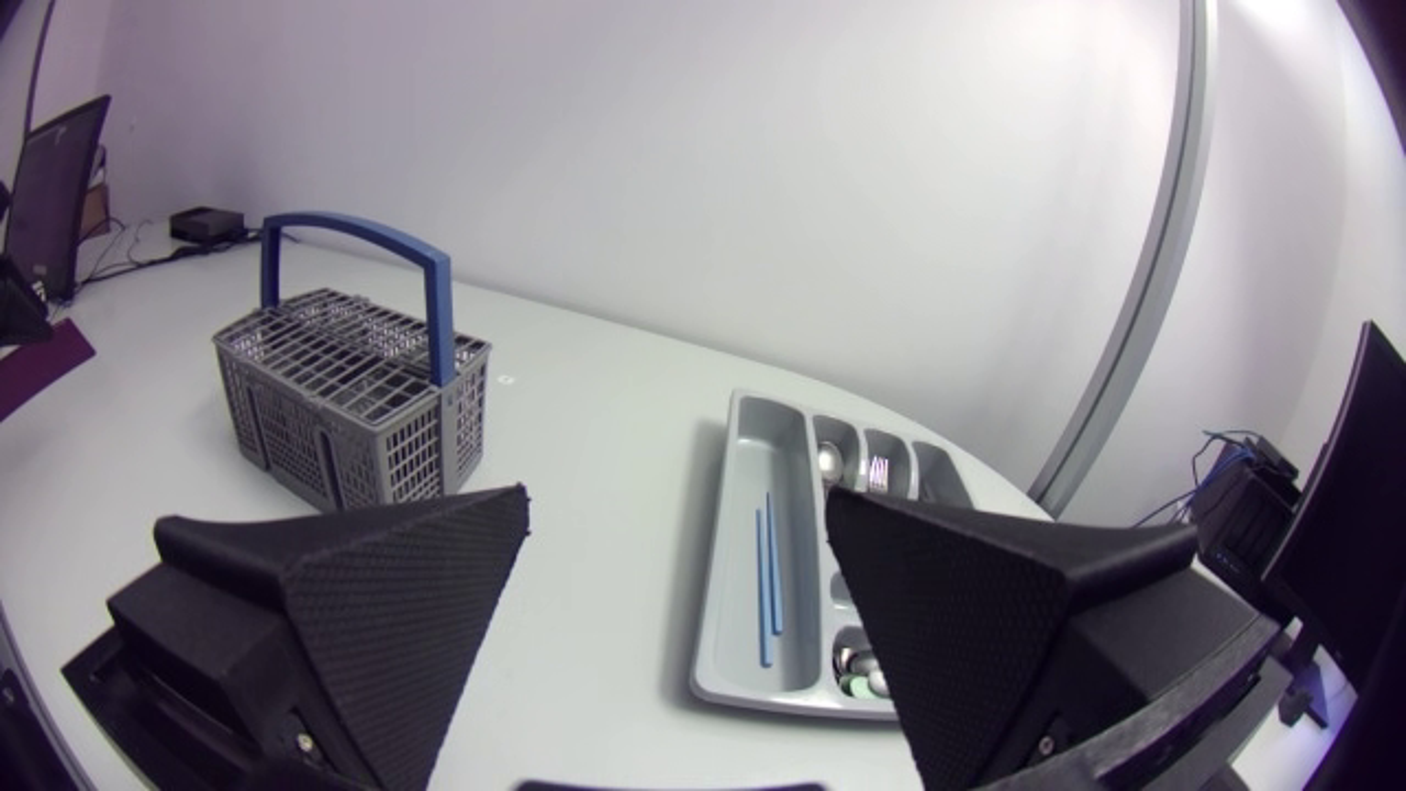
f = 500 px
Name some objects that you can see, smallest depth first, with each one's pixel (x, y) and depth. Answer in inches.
gray dishwasher cutlery basket: [348, 403]; 10.5 in
metal spoon: [829, 458]; 21.2 in
metal fork: [879, 466]; 21.7 in
gray cutlery tray: [772, 444]; 22.5 in

